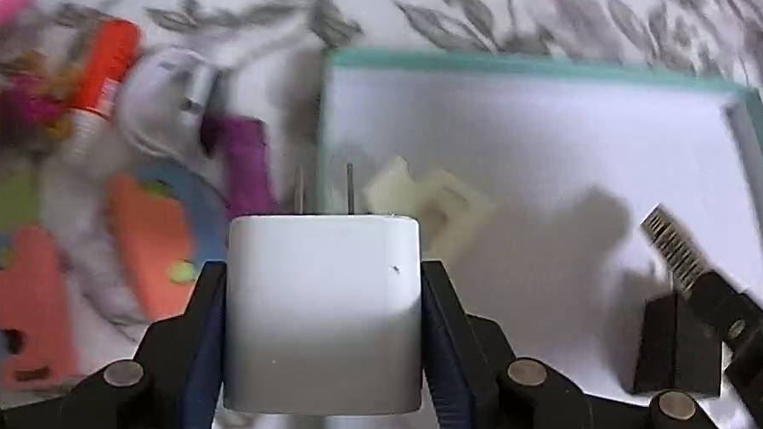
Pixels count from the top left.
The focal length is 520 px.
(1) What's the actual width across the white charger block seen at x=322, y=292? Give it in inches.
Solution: The white charger block seen at x=322, y=292: about 1.6 inches.
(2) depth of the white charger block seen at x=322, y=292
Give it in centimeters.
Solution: The camera is 10.2 centimeters from the white charger block seen at x=322, y=292.
